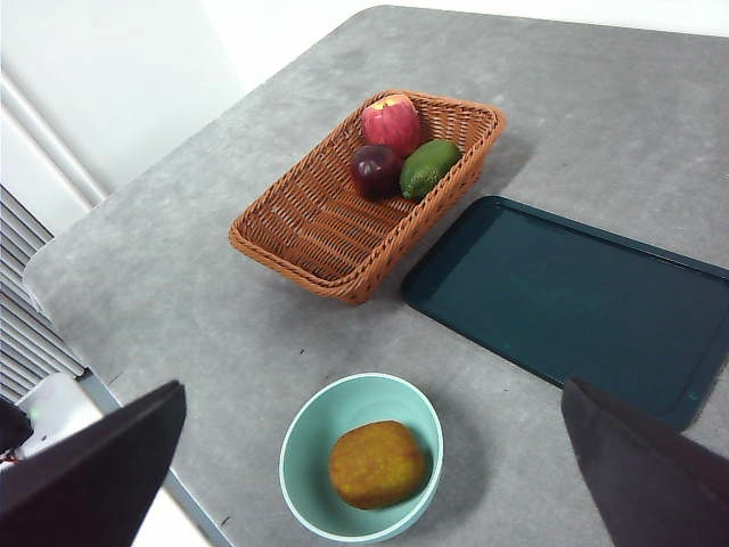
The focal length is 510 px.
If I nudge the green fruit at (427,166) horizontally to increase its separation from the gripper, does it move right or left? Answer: right
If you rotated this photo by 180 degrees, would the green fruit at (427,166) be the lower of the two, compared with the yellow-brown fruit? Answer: yes
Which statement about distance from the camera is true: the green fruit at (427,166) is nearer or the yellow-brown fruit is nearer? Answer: the yellow-brown fruit is nearer
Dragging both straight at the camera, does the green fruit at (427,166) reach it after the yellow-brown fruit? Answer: yes
